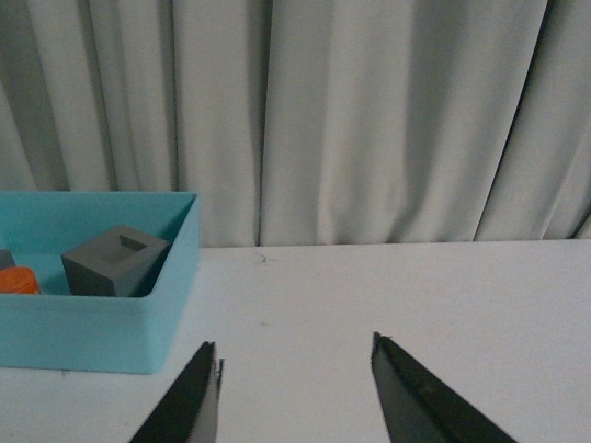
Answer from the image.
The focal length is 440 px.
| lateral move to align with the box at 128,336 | left by 11 centimetres |
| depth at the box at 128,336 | 41 centimetres |
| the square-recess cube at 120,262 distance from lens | 48 centimetres |
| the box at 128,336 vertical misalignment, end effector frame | down by 21 centimetres |
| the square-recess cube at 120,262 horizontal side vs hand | left |
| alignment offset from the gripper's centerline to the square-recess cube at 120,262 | left by 14 centimetres, down by 18 centimetres |
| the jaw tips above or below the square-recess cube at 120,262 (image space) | below |
